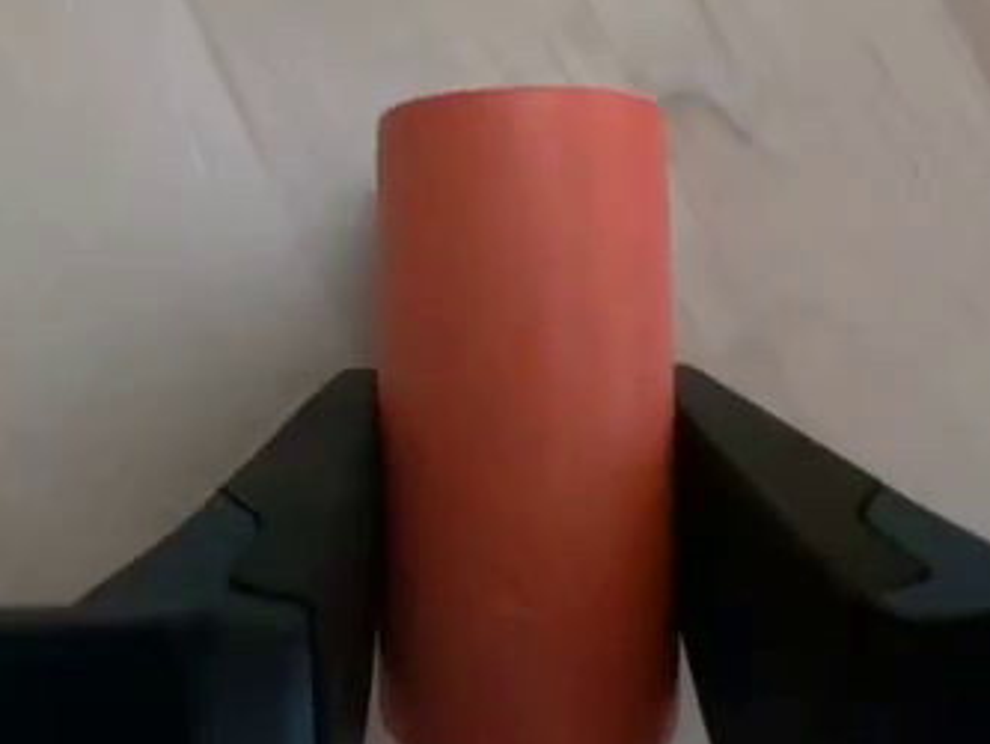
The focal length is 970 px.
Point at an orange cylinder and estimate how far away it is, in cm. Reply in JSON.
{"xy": [527, 682], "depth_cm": 8.0}
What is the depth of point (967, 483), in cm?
12.2
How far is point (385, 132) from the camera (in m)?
0.09
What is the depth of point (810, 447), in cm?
8.5
